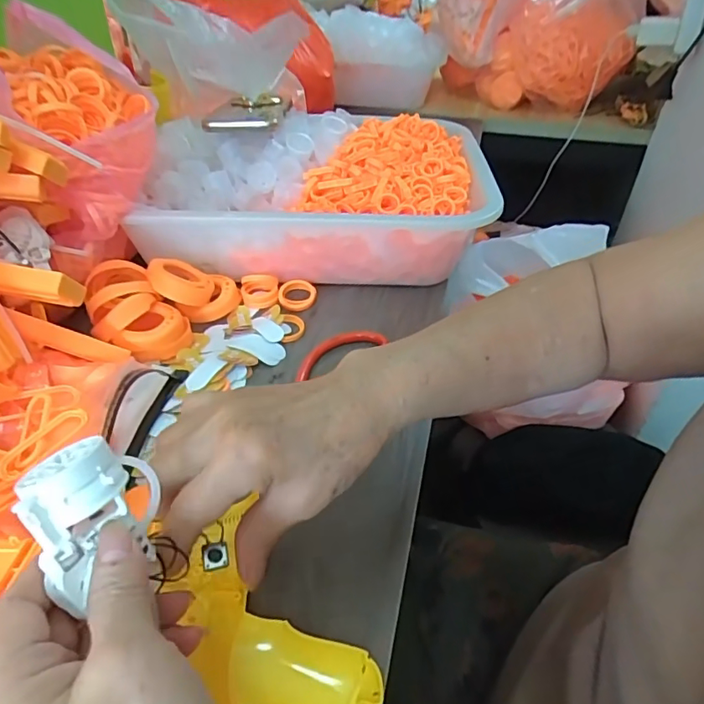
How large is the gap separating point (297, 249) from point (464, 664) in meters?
0.363

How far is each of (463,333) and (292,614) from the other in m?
0.180

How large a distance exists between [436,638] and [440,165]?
1.399ft

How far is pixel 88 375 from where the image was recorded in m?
0.368

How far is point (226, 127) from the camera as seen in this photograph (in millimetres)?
523

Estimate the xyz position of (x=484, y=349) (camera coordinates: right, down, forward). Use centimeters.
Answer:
(7.3, -0.2, 29.2)

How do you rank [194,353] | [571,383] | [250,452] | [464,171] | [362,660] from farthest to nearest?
[464,171], [194,353], [571,383], [362,660], [250,452]

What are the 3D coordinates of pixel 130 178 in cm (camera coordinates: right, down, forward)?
(-18.6, -14.6, 44.4)

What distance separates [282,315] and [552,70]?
2.449 ft

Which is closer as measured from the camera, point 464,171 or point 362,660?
point 362,660

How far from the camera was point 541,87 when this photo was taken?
0.943m

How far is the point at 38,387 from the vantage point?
1.203 ft

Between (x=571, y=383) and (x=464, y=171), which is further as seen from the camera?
(x=464, y=171)

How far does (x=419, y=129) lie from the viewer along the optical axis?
1.869 ft

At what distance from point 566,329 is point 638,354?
4.9cm

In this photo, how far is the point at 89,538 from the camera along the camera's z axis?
20.7cm

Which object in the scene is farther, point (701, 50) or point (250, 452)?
point (701, 50)

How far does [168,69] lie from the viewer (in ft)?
2.098

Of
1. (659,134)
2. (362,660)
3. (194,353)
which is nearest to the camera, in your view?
(362,660)

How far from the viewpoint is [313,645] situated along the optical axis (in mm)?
251

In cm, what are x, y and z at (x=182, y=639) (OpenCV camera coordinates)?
(-7.0, 11.9, 21.9)

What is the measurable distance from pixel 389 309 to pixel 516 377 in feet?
0.691

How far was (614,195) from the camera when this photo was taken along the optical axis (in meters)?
0.973
